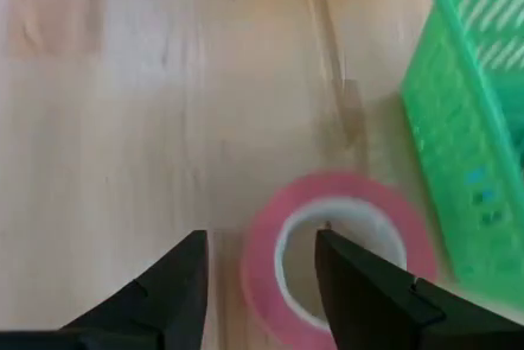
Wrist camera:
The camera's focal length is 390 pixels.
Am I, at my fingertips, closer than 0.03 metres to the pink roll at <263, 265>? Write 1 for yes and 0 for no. 1
